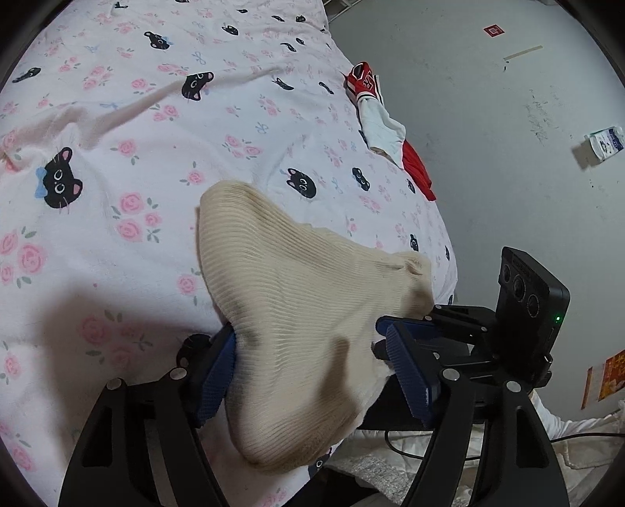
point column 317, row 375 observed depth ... 13.4 centimetres
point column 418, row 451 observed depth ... 21.5 centimetres
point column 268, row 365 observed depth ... 10.8 centimetres
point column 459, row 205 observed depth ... 109.5 centimetres
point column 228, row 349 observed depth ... 9.7 centimetres
